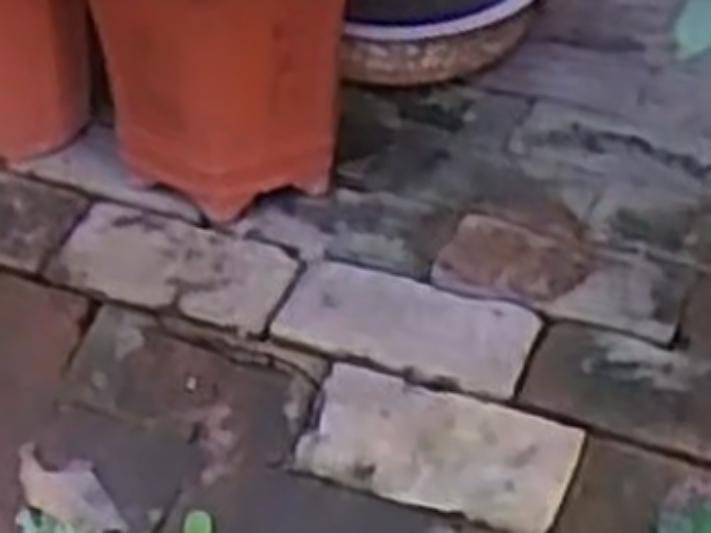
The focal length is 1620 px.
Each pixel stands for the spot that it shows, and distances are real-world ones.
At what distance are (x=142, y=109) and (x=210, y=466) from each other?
1.147 ft

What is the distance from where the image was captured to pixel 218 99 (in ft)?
5.078

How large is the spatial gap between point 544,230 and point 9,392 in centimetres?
54.4

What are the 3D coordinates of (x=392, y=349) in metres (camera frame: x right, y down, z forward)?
(0.034, 0.076, 1.506)

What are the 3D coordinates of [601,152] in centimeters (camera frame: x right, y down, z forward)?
(25.9, -12.0, 171.6)

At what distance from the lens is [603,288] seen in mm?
1550

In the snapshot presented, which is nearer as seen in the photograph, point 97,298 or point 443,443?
point 443,443

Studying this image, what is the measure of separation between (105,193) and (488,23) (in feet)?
1.480

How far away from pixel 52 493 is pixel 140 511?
0.081 m

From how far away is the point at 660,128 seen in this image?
175.2cm

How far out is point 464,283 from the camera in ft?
5.140

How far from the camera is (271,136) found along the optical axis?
5.253 ft

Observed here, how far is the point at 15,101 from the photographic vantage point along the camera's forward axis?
1686mm

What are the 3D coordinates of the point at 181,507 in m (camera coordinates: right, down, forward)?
(-0.153, 0.210, 1.430)

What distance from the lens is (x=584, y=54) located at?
1.871 meters

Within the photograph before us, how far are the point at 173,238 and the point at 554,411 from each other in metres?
0.437

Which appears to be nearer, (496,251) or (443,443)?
(443,443)

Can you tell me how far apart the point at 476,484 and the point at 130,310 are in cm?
39.2

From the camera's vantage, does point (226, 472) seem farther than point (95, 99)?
No

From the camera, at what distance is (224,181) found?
1.630 m

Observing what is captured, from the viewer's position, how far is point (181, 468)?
4.771ft
